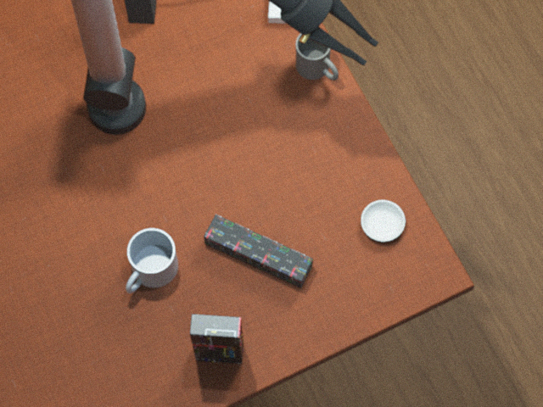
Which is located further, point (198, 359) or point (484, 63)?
point (484, 63)

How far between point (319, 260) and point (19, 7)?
2.608ft

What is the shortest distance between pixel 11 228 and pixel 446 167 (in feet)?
3.991

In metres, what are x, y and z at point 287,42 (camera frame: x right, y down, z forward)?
(0.031, -0.315, 2.854)

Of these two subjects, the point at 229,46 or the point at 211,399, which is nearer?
the point at 211,399

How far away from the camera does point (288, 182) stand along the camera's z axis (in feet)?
9.011

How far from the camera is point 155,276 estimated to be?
2.618 meters

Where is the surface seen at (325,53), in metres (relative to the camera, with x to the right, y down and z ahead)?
(0.102, -0.283, 2.749)

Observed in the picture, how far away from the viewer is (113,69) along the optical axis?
2586 millimetres

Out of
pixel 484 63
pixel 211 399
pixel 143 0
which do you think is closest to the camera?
pixel 211 399

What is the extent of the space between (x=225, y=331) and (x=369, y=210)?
0.413 meters

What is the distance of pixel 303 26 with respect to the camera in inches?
94.74

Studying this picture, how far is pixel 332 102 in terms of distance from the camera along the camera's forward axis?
2806mm

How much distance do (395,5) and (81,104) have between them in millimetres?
1146

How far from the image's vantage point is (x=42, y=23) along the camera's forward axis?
9.434 ft

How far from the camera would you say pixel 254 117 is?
2.796 metres

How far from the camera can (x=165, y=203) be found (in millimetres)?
2734
